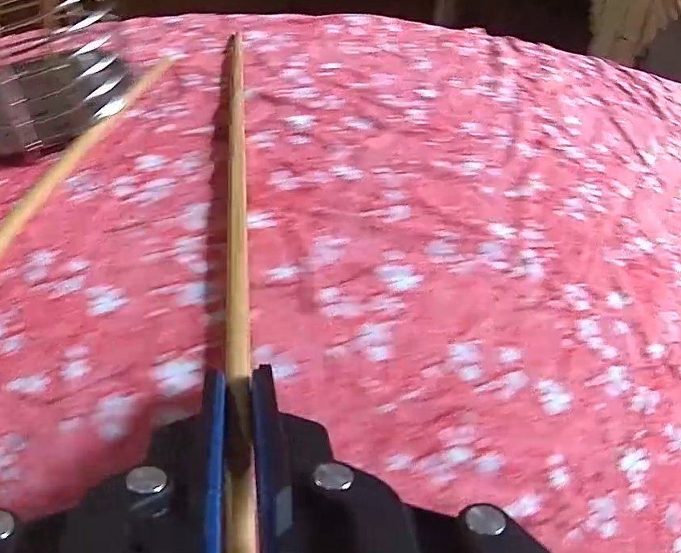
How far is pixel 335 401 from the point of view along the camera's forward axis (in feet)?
0.415

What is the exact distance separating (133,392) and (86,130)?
0.118m

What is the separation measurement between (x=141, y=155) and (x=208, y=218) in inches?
1.84

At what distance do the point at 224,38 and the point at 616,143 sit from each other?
22.7cm

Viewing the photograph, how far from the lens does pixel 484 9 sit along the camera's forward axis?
36.04 inches

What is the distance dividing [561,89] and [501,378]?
0.699 feet

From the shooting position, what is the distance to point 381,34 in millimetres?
272

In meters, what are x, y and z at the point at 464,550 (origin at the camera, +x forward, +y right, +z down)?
(0.068, 0.022, 0.043)

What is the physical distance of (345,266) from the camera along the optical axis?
0.156 meters

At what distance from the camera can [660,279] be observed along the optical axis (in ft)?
0.577

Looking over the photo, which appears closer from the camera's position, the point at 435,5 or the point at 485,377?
the point at 485,377

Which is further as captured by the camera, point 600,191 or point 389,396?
point 600,191

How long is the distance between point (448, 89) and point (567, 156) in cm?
7.0

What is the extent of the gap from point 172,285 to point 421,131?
0.424 feet

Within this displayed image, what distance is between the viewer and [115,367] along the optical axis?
0.400ft

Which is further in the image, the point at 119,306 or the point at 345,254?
the point at 345,254

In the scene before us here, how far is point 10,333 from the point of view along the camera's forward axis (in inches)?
4.78

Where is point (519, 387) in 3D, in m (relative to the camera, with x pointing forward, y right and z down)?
(0.136, 0.054, 0.032)

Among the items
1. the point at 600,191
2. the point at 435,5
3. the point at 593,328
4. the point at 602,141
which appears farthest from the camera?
the point at 435,5

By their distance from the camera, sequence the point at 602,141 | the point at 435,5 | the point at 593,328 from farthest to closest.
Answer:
1. the point at 435,5
2. the point at 602,141
3. the point at 593,328

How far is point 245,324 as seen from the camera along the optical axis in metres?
0.134

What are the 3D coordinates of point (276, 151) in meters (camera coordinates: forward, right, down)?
(0.188, -0.024, -0.049)

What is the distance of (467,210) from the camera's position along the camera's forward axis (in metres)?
0.182
